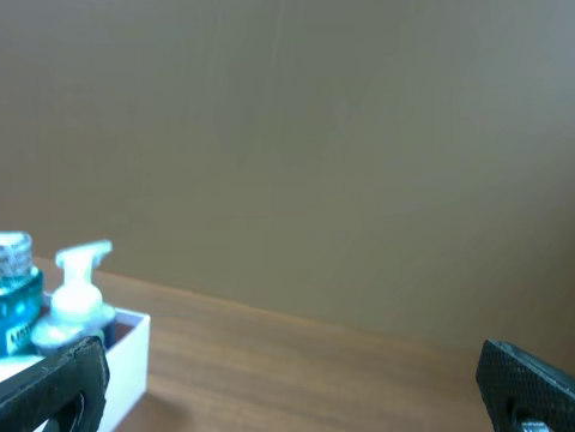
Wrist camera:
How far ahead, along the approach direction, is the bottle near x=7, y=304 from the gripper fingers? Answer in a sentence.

Counting only the direction the gripper points, the bottle near x=7, y=304 is ahead of the jaw tips by 19.6cm.

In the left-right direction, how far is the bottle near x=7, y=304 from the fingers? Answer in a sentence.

To line the gripper up with the bottle near x=7, y=304, it needs to move 25.6cm left.

